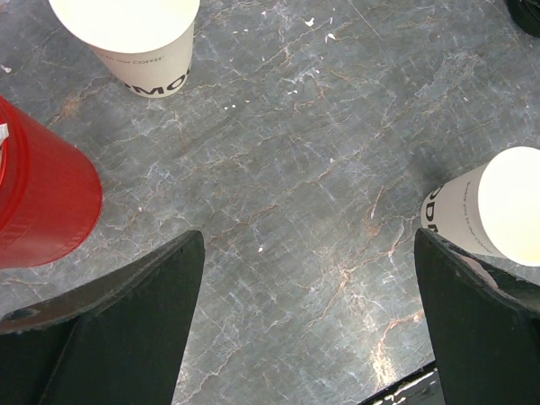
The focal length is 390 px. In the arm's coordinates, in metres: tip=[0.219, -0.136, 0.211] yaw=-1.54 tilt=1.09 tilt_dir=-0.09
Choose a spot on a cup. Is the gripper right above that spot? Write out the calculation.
Cup: pixel (503, 211)
Going straight down, the gripper lands at: (259, 254)
Offset right in the image: about 0.166 m
Offset up in the image: about 0.028 m
Image right, in the arm's axes = (cos(yaw), sin(yaw)) = (cos(-1.54), sin(-1.54)) = (0.031, -1.000)
Image up, in the arm's axes = (-sin(yaw), cos(yaw)) = (1.000, 0.031)
Move = offset right * image right + offset up * image up = 0.166 * (0.031, -1.000) + 0.028 * (1.000, 0.031) = (0.033, -0.165) m
New position = tip + move = (0.219, -0.136) + (0.033, -0.165) = (0.252, -0.301) m
Length of the move = sqrt(0.033^2 + (-0.165)^2) = 0.168 m
Lined up (within 0.02 m)? 0.168 >= 0.02, so no
